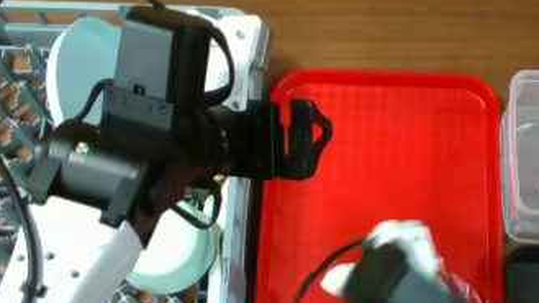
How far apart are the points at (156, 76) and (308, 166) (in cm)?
16.4
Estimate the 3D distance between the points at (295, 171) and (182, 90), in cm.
13.4
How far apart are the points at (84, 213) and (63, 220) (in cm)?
1.3
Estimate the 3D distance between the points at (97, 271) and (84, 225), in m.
0.029
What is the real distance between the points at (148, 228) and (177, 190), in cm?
3.6
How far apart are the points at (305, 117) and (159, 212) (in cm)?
17.6
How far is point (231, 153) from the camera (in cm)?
59.8
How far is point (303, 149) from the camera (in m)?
0.616
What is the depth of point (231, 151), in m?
0.597
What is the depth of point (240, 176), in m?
0.629
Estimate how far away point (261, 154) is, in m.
0.613
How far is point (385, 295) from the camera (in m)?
0.500
